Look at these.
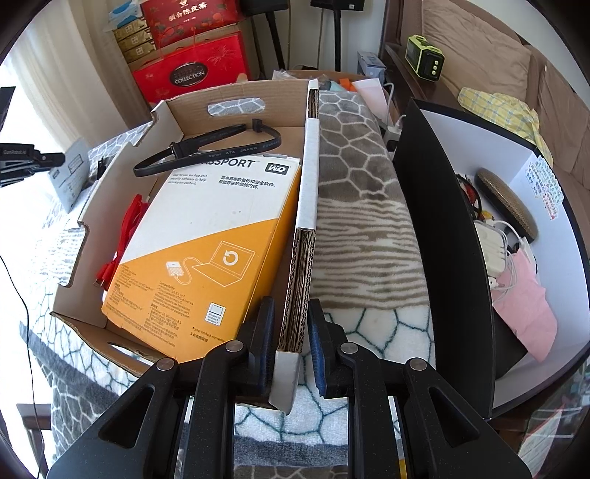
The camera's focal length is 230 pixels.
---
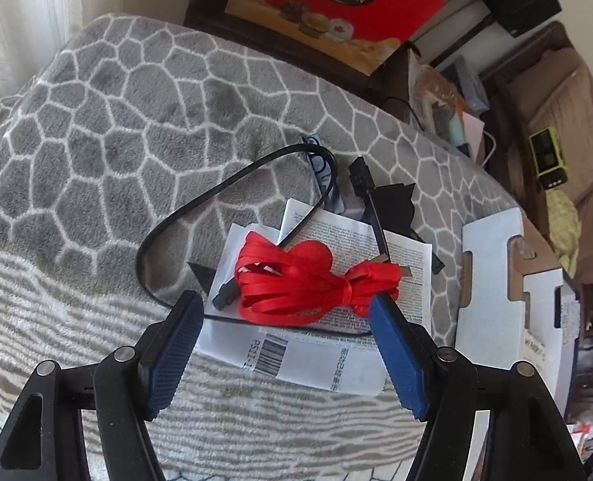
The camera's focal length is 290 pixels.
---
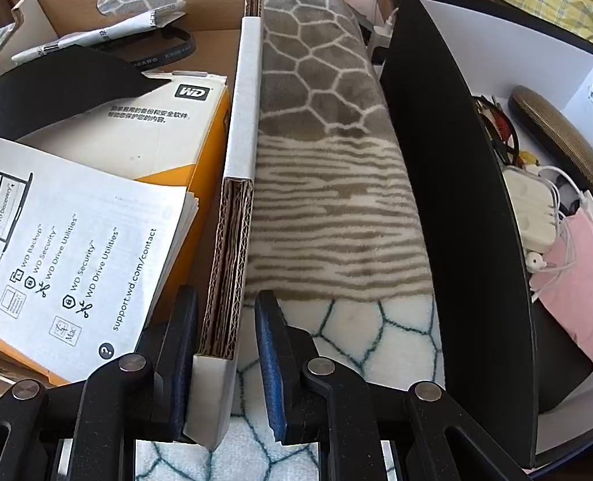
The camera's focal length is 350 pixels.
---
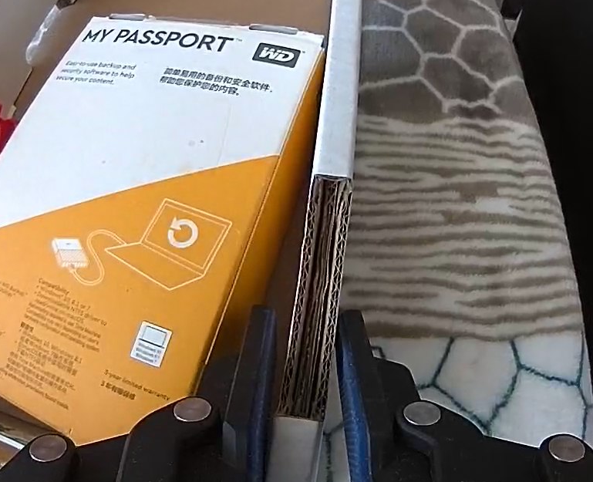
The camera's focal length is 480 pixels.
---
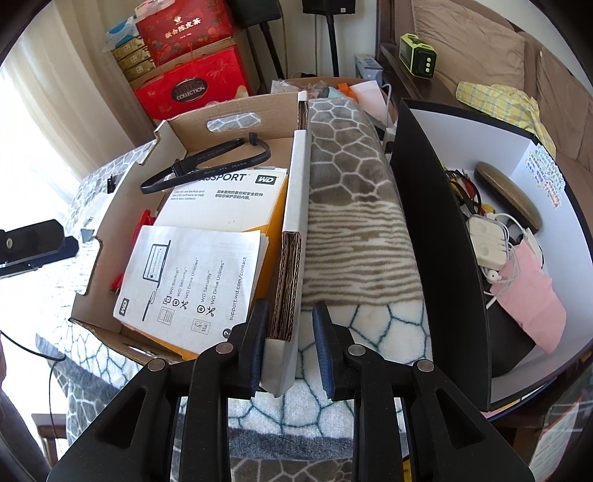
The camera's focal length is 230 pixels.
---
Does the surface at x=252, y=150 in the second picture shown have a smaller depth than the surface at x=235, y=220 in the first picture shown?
no

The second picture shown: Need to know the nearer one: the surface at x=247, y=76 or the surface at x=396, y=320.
surface at x=396, y=320

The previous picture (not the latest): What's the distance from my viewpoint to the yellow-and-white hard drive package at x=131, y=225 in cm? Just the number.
12.7

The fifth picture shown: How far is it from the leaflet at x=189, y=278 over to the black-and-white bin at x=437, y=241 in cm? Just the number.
19.8

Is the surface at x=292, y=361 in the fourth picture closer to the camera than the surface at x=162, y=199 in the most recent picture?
yes

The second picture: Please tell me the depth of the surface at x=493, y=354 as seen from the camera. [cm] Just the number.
16.8

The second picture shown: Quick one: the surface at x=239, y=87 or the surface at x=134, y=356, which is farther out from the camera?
surface at x=239, y=87

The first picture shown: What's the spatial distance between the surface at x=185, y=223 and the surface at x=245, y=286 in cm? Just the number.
5.9

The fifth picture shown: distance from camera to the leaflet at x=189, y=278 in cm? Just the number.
12.6

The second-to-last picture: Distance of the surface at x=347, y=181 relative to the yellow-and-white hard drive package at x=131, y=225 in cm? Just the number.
6.1

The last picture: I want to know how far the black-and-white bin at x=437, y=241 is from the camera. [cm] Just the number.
17.3

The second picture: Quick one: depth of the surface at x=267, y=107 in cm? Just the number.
17.5

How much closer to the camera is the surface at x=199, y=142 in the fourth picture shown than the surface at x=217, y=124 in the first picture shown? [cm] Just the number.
9.4

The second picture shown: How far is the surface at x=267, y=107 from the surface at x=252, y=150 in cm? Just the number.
3.6

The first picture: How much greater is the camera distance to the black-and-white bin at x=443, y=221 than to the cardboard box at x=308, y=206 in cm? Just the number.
6.2

